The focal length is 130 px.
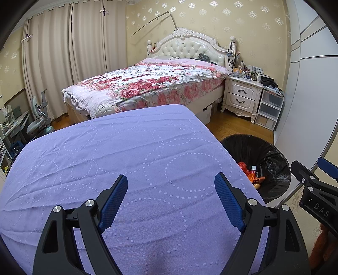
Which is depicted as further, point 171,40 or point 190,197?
point 171,40

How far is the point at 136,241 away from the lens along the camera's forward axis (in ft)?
0.423

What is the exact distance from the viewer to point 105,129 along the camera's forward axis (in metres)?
0.342

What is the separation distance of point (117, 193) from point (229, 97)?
184.3cm

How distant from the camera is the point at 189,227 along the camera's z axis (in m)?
0.146

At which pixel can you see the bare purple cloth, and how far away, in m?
(126,159), 0.251 m

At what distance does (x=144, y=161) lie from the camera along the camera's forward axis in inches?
9.60

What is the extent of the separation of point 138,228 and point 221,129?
147.5cm

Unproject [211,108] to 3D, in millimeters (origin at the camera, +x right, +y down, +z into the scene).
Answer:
(523, -430, 1572)

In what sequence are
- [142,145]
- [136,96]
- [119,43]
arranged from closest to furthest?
[142,145] < [136,96] < [119,43]

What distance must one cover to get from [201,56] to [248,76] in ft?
2.687

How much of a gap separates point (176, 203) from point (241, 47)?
2240 mm

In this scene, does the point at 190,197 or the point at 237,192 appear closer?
the point at 237,192

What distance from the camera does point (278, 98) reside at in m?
1.180

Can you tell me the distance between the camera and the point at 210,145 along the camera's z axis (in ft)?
0.885

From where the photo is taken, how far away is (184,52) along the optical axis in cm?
191.4

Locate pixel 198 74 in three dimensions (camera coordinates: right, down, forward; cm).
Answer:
(25.1, -61.2, 104.9)

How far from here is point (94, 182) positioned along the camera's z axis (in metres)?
0.201

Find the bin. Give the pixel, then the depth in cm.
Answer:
(262,152), 40.7 cm
